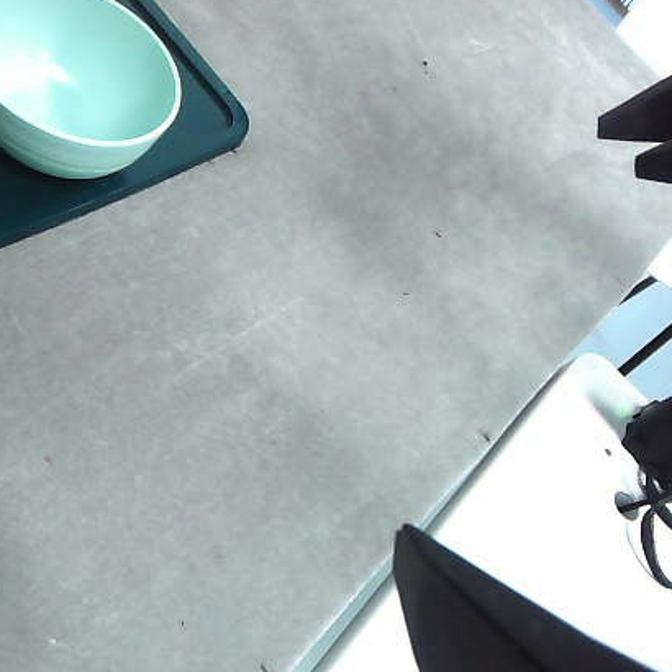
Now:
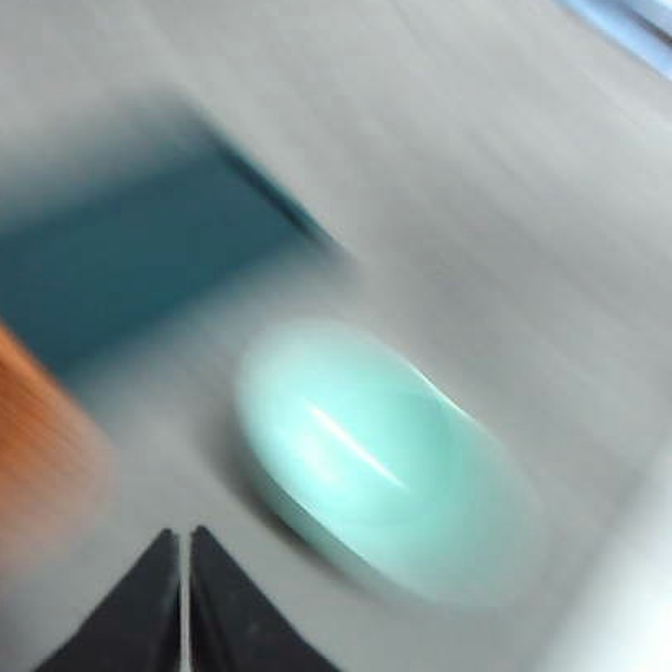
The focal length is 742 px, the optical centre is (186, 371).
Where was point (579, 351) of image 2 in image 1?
[440, 225]
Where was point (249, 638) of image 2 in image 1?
on the gripper
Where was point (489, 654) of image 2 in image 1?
[324, 508]
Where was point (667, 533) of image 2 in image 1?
[494, 404]
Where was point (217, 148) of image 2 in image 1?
out of view
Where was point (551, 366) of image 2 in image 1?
[413, 237]
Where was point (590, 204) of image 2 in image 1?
[470, 78]
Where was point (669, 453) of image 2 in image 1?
[506, 331]
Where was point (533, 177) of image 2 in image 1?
[420, 41]
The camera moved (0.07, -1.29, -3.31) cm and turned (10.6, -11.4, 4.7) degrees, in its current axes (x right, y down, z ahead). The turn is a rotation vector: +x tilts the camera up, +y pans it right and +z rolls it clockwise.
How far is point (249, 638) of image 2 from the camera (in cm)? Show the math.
Same point in image 1: it moves with the camera, so can't triangulate
Depth ≈ 8.6 cm
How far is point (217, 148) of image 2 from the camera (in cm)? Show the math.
Same point in image 1: out of view, so can't triangulate
Depth ≈ 62.9 cm
